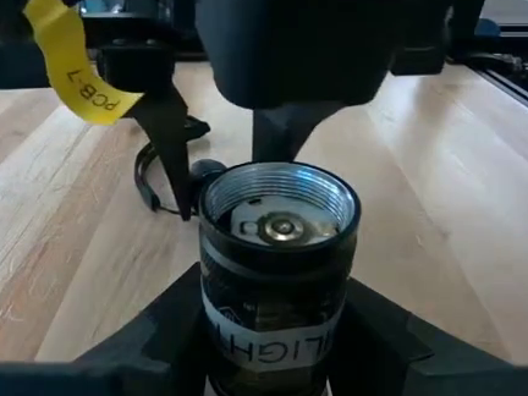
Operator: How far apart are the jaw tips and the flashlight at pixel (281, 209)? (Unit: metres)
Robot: I'd put it at 0.038 m.
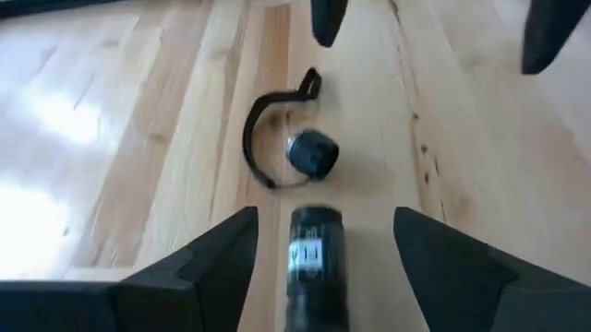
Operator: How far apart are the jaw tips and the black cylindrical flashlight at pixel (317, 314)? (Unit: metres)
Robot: I'd put it at 0.045 m.
